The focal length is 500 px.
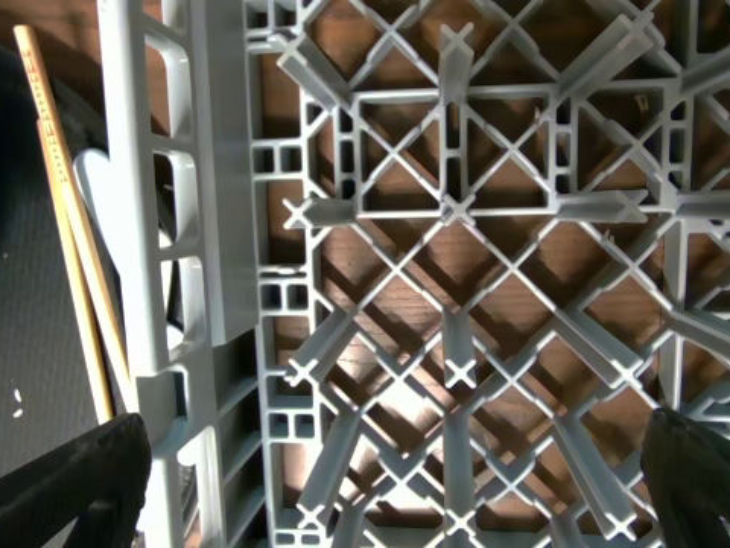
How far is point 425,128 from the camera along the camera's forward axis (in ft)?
0.758

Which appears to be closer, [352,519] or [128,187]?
[128,187]

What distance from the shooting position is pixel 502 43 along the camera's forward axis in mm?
220

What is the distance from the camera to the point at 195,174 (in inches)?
7.85

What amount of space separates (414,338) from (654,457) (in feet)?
0.583

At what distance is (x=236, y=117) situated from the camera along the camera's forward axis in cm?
22.8

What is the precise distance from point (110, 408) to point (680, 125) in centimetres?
32.1

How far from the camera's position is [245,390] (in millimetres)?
245

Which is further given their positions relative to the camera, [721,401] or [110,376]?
[110,376]

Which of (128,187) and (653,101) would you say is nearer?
(128,187)

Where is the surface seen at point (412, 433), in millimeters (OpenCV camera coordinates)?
(26, 86, 267)

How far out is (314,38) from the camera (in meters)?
0.245

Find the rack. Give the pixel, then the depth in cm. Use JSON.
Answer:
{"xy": [519, 229], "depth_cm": 24.0}

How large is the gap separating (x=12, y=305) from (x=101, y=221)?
0.264 ft

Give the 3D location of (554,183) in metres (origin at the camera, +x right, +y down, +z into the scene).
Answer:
(0.088, -0.042, 0.223)

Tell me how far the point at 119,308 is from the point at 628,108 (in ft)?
0.899

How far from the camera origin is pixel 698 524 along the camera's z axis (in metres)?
0.077

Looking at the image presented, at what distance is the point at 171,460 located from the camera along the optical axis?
7.18 inches
